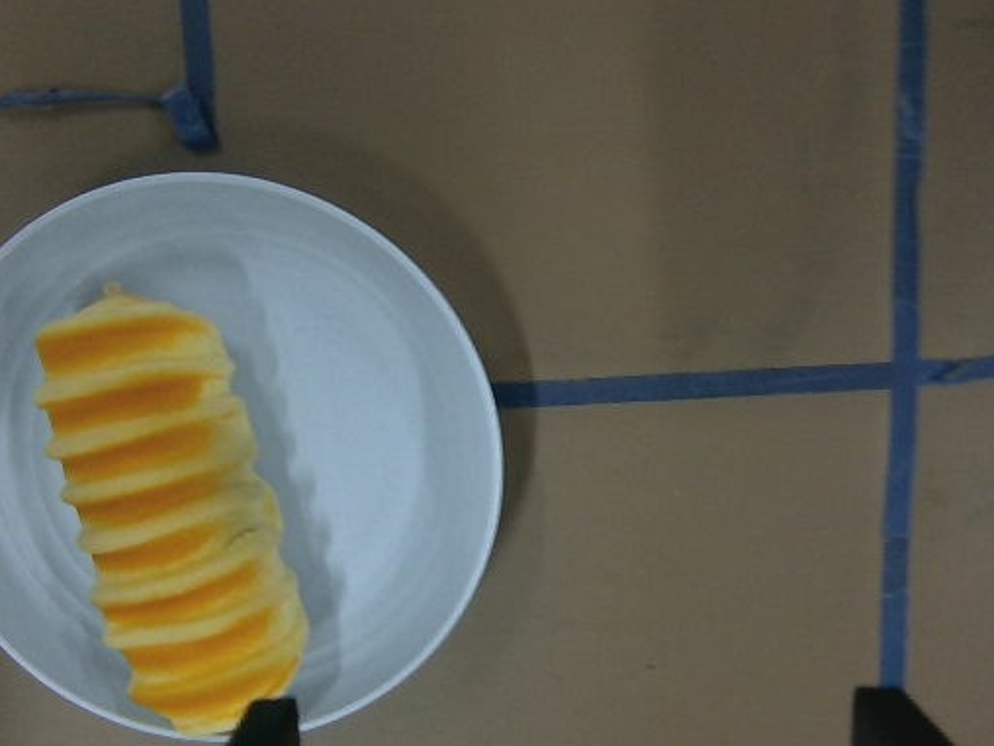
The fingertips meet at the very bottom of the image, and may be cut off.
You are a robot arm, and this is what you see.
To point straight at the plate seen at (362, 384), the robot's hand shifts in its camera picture up.
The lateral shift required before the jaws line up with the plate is 6.3 cm to the left.
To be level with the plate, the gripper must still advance 17.3 cm.
